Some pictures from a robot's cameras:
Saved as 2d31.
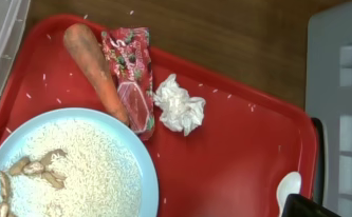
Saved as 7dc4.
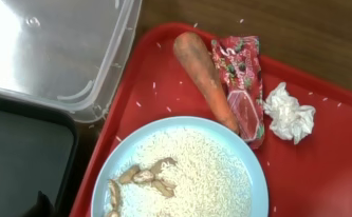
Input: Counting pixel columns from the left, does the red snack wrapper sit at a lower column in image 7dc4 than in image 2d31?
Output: No.
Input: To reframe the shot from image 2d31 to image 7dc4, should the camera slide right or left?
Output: Left.
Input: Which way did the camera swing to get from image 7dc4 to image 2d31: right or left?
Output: Right.
